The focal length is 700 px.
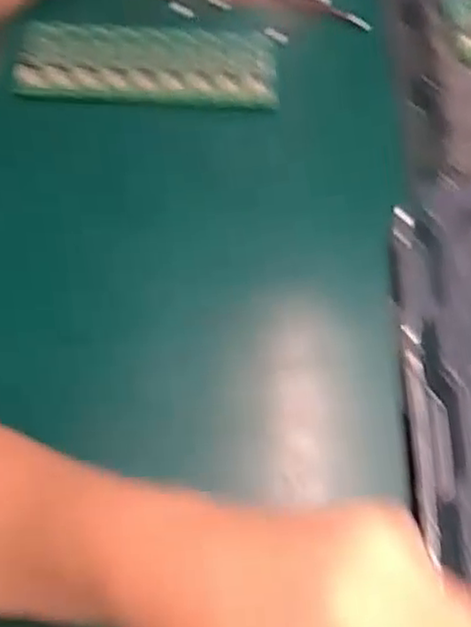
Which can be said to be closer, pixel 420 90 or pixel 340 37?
pixel 420 90

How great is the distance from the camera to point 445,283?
1.335ft

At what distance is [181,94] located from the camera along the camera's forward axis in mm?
556

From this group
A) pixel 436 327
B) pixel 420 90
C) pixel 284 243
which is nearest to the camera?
pixel 436 327

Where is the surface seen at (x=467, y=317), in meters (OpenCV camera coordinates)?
(0.136, 0.002, 0.402)

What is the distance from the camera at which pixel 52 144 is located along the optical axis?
546 mm

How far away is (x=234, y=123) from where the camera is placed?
0.56 meters

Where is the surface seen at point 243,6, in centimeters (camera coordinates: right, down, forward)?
(0.8, -26.3, 61.7)

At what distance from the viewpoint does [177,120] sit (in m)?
0.55

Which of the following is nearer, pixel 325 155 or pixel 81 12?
pixel 325 155

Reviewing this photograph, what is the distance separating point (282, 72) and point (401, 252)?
21.1 cm

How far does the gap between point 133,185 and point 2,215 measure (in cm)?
10.6

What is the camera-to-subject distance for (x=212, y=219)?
1.911 ft

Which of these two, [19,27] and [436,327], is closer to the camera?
[436,327]

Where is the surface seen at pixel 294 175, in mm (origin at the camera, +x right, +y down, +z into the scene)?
(47, -108, 555)

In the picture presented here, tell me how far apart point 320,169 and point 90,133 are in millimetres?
178

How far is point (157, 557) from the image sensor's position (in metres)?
0.20

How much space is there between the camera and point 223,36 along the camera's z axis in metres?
0.59

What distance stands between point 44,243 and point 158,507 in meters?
0.41

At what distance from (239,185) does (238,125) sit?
1.80 inches

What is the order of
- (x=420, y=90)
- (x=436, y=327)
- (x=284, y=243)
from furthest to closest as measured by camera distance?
1. (x=284, y=243)
2. (x=420, y=90)
3. (x=436, y=327)

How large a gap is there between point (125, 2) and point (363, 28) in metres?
0.20

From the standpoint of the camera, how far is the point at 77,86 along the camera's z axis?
0.56 m
